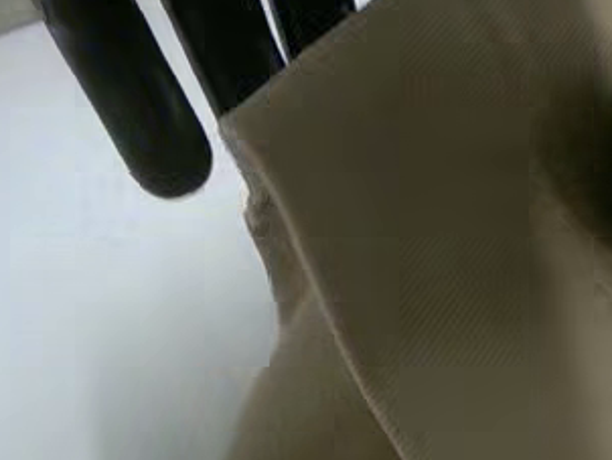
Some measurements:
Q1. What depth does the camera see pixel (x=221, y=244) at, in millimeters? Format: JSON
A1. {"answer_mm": 312}

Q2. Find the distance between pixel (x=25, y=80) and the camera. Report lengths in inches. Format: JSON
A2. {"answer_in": 21.1}

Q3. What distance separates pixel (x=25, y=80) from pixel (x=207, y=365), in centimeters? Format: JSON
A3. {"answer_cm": 34.3}

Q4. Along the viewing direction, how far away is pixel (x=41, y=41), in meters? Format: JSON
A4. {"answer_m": 0.596}

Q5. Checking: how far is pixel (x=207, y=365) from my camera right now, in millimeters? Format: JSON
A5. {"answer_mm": 260}

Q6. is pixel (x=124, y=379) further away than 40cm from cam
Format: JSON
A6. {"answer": false}

